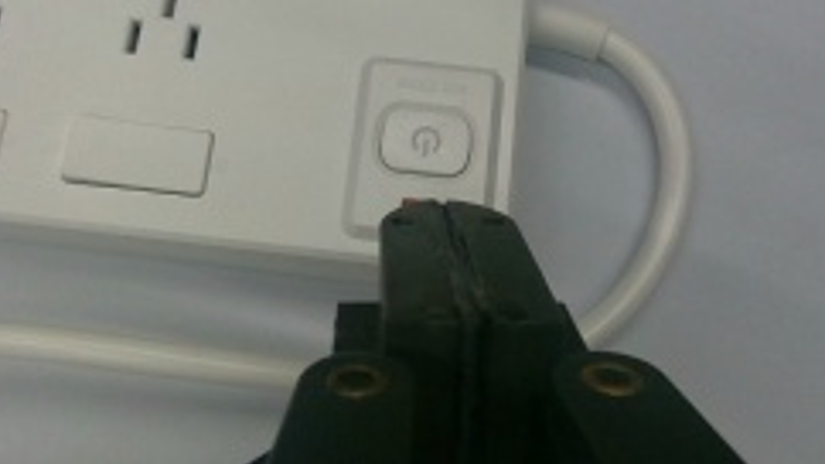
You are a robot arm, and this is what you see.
Query: Looking at a transparency of this image from its reverse side, is the white power strip to the left or right?
Result: Right
Query: Scanning the image column by column from right to left, which do you reach first, the white power strip or the small button near column 424, row 138?
Result: The small button
